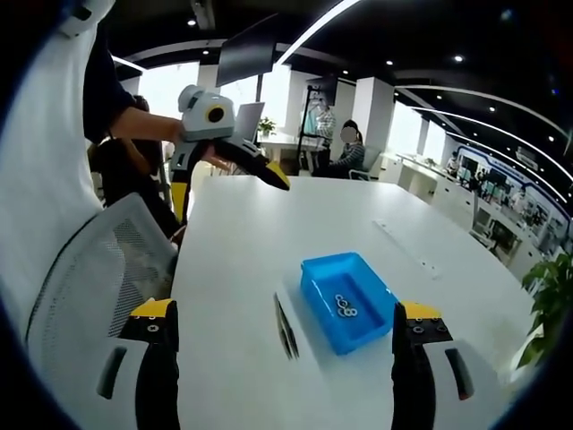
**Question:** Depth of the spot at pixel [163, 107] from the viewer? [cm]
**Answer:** 300.4

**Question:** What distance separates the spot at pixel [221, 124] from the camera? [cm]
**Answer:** 23.1

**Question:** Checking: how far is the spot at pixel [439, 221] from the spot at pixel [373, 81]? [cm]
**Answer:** 404.9

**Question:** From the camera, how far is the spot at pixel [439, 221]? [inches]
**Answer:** 26.9

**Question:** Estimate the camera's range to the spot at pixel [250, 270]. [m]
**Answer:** 0.347

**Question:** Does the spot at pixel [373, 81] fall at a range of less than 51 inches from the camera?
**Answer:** No

